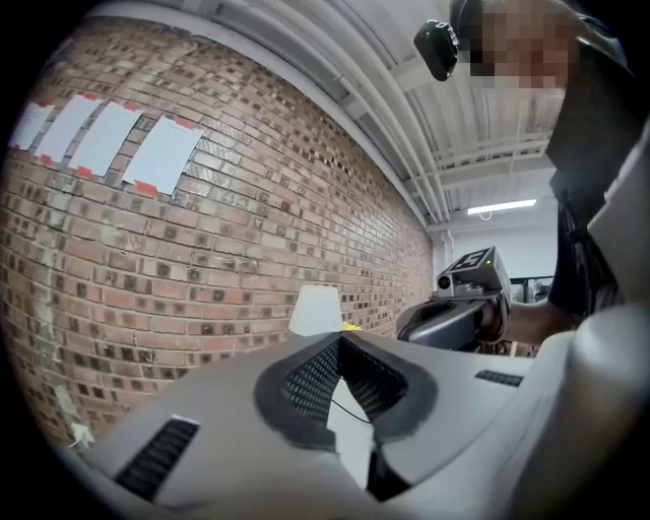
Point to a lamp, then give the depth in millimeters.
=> (316, 309), 515 mm
